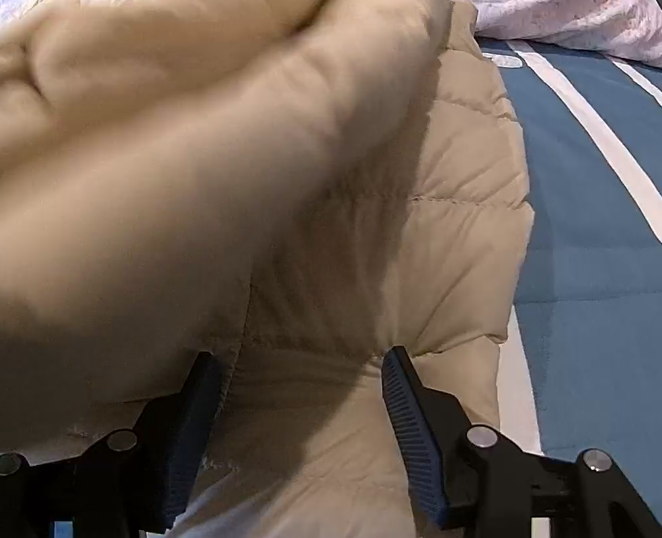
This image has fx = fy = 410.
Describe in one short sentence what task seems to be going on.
A gripper seems to be folding or arranging a puffy quilted item on a bed.

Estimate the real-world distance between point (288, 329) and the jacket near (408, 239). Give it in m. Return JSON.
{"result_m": 0.043}

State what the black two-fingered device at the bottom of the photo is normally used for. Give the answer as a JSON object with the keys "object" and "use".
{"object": "gripper", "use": "grasping and moving objects"}

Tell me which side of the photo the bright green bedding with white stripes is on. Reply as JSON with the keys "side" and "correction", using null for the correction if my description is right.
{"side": "right", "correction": "The bedding with white stripes is blue, not bright green."}

